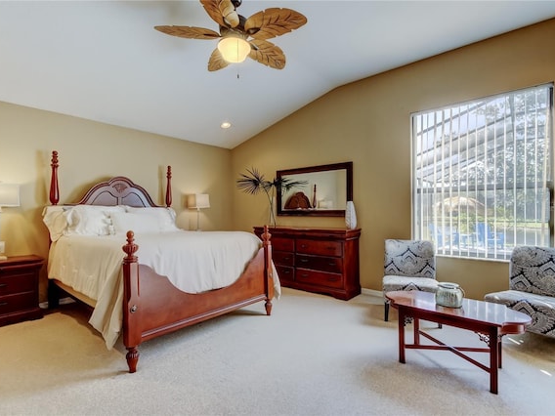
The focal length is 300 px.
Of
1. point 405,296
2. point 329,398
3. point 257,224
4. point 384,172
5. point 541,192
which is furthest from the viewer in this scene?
point 257,224

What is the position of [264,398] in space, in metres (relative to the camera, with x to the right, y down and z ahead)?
(-0.08, 1.18, 1.86)

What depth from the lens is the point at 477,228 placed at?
347 cm

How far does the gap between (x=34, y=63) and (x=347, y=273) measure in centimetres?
417

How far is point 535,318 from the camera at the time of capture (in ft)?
8.04

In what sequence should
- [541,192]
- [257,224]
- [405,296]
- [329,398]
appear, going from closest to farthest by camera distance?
[329,398] → [405,296] → [541,192] → [257,224]

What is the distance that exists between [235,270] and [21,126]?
3072 mm

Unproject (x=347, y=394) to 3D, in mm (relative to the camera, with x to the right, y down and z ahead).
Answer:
(437, 1173, 1921)

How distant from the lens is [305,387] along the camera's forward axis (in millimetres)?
1984

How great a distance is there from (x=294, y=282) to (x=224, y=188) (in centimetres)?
242

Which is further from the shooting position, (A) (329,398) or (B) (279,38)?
(B) (279,38)

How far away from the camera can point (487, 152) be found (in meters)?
3.39

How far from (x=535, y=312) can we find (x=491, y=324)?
866 millimetres

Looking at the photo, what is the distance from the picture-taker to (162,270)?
7.89 ft

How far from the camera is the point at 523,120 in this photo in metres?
3.19

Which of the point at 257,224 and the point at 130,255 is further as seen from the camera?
the point at 257,224

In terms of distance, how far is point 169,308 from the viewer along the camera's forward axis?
7.90 ft

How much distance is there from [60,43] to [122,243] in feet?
6.42

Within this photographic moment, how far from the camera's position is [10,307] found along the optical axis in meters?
3.00

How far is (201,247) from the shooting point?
8.97ft

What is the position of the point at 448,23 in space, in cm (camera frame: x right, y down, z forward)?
(167, -180, 303)

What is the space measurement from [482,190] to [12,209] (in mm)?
5311

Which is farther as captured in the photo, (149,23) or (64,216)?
(64,216)
